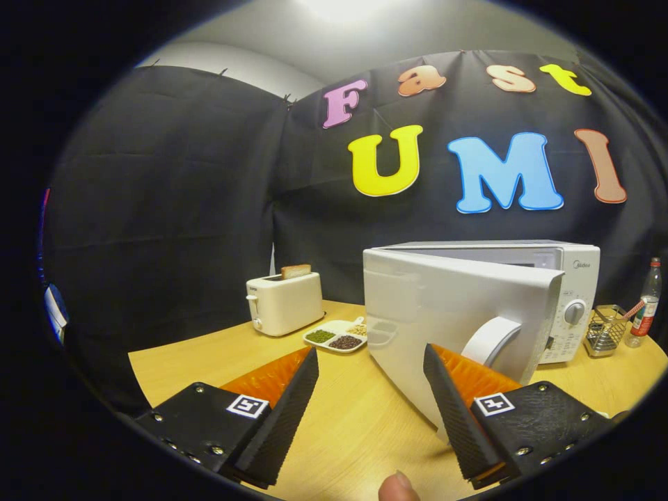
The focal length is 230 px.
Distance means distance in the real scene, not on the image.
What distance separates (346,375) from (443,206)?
1.946 ft

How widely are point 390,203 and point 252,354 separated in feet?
2.17

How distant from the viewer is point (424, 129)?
2.155 ft

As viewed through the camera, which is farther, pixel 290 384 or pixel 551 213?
pixel 551 213

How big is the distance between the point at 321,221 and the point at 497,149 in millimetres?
719

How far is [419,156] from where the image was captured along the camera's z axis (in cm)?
67.3

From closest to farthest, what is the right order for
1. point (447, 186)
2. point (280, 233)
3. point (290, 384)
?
point (290, 384) < point (447, 186) < point (280, 233)

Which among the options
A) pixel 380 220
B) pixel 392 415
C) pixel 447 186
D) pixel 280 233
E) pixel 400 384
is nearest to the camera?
pixel 392 415

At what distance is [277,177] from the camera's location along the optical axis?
1.08 meters

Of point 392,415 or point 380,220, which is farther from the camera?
point 380,220

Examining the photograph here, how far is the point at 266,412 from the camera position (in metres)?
0.07

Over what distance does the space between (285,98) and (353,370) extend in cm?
163.3

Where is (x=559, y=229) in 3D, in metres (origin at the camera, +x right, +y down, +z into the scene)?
(0.613, -0.080, 0.396)

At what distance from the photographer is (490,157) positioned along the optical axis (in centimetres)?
52.0

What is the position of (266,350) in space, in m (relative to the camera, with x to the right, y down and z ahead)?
(-0.169, 0.265, 0.478)

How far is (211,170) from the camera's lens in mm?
859

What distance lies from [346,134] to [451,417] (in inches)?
40.77

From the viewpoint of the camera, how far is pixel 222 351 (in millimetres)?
467

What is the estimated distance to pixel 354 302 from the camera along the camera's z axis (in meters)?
0.84

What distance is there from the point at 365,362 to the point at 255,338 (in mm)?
318

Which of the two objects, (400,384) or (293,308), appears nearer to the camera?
(400,384)

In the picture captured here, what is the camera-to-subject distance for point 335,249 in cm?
88.2

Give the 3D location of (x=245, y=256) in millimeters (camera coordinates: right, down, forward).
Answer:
(-408, 27, 998)
